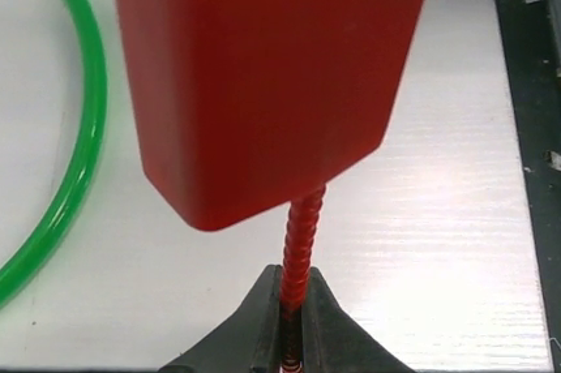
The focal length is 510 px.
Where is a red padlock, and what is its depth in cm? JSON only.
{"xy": [269, 9], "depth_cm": 5.6}
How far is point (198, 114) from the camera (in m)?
0.06
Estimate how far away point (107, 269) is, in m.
0.24
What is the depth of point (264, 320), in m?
0.10
